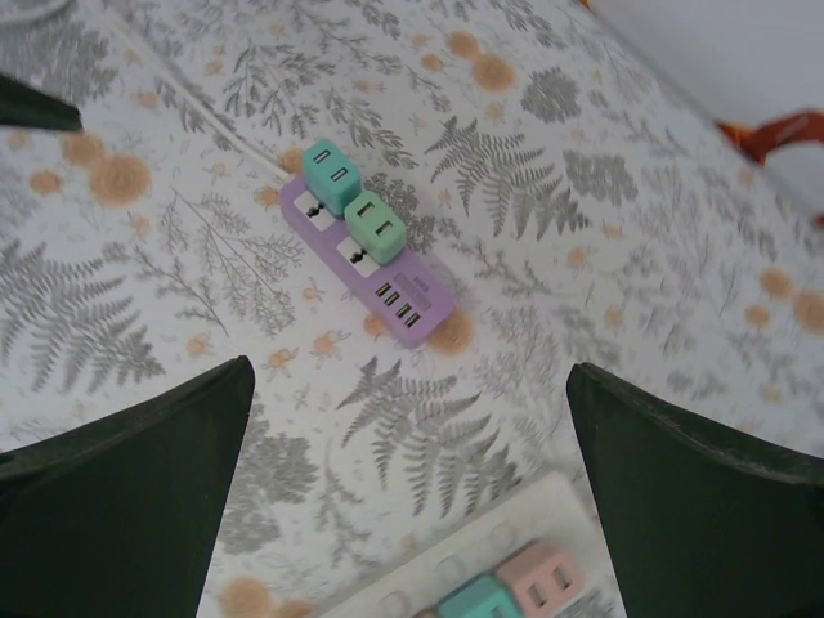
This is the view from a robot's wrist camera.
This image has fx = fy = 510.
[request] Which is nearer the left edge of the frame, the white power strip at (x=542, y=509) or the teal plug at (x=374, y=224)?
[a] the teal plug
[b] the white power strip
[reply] a
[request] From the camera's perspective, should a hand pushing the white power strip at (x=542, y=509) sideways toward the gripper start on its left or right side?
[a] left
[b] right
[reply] b
